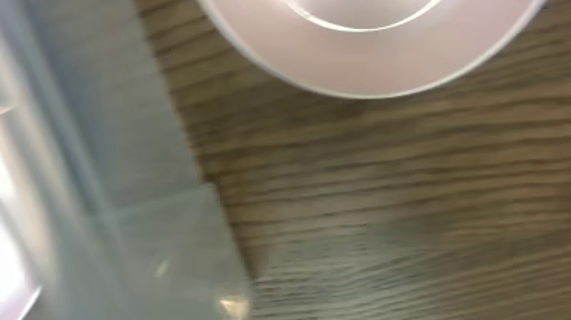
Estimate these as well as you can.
Estimate how far the surface at <287, 104> lies from the surface at <52, 215> in the physical scene. Report lengths in cm. Answer: 12.6
Please report the distance between the lens and the surface at <287, 104>. Report lengths in cm. Answer: 21.5
The surface at <92, 218> from the surface at <66, 185>, distance in cm? Answer: 2.0
